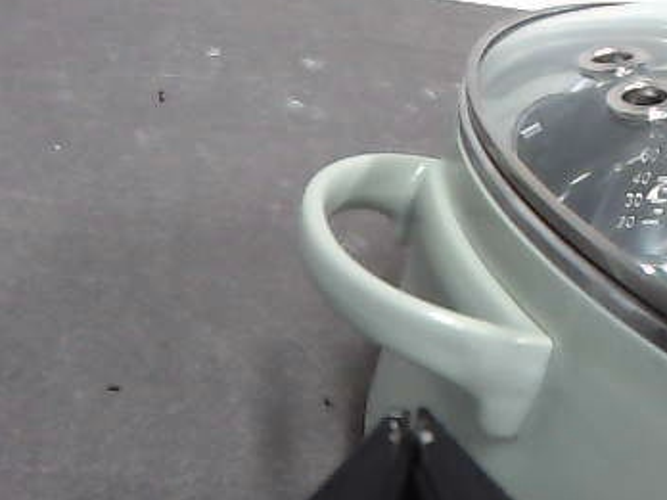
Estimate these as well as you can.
[request] What distance is the point at (x=161, y=437) from the camera at? Tell me briefly.
[reply] Maybe 28.8 cm.
[request] The point at (x=662, y=27) and the point at (x=110, y=90): distance? Tell me briefly.
[reply] Looks like 32.4 cm.
[request] The point at (x=16, y=221) or the point at (x=110, y=90), farther from camera? Tell me briefly.
[reply] Looks like the point at (x=110, y=90).
[request] With the point at (x=92, y=407) as zero, what's the depth of the point at (x=83, y=269)? Tell me briefly.
[reply] Estimated 6.3 cm.
[request] Answer this for the image: the point at (x=16, y=45) closer to the camera than the point at (x=662, y=27)? (Y/N)
[reply] N
[request] What's the straight distance from the point at (x=16, y=45) over to the point at (x=83, y=269)? Tell me briefly.
[reply] Just about 23.3 cm.
